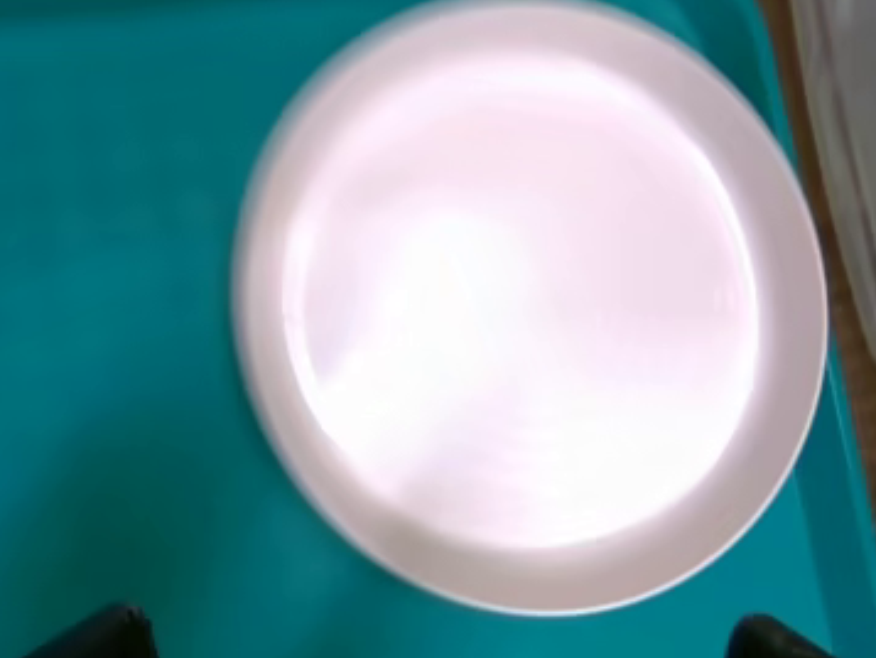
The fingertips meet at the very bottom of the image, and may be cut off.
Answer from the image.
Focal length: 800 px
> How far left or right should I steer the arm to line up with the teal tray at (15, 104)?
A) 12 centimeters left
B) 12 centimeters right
A)
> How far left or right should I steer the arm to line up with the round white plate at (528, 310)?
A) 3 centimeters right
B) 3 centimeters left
A)
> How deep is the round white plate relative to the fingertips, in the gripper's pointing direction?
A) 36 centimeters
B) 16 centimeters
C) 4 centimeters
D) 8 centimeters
B)
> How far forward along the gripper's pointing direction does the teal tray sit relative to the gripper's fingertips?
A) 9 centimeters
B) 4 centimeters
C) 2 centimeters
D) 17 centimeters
D)
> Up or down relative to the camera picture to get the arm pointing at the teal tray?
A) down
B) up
B)
